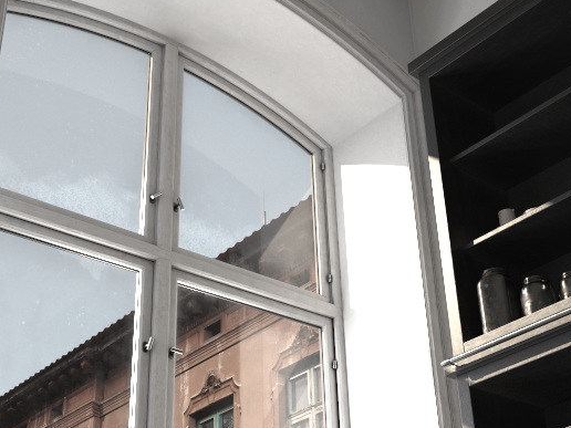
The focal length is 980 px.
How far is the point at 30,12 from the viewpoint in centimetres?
379

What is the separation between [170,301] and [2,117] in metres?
0.89

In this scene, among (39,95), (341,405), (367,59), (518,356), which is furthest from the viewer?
(367,59)

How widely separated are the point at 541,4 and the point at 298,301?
1508mm

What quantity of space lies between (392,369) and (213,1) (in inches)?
64.8

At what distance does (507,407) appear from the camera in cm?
321

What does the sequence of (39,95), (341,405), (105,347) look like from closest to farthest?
(105,347)
(39,95)
(341,405)

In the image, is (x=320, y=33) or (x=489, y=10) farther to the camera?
(x=320, y=33)

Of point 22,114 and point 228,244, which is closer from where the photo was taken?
point 22,114

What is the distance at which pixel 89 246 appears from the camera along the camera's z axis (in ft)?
11.5

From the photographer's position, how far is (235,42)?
4.20 meters

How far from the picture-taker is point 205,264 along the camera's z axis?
3776 millimetres

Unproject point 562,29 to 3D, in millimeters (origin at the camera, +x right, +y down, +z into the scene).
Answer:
(1009, -672, 3536)

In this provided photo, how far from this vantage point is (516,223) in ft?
10.7

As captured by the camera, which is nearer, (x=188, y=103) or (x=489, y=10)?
(x=489, y=10)

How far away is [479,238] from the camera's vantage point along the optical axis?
336 centimetres

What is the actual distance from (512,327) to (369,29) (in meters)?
1.79

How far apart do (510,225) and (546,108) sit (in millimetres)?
421

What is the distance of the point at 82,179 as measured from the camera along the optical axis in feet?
11.9

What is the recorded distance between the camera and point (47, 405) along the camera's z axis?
3154 mm

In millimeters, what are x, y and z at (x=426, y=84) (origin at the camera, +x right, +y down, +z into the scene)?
(543, -498, 3756)

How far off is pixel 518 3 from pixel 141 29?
1556mm

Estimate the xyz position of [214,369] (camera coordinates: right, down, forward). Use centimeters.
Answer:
(-26, 58, 365)
